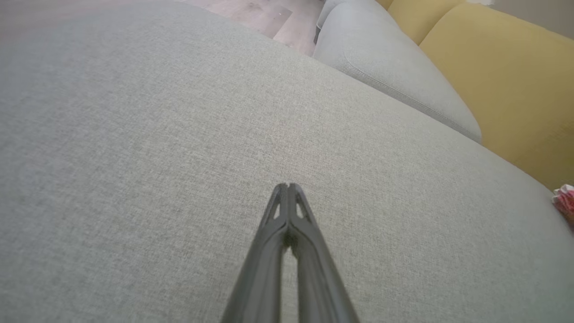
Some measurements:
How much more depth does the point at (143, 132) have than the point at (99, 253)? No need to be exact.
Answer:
approx. 5 centimeters
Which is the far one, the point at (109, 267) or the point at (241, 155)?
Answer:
the point at (241, 155)
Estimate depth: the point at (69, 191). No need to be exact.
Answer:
approx. 13 centimeters
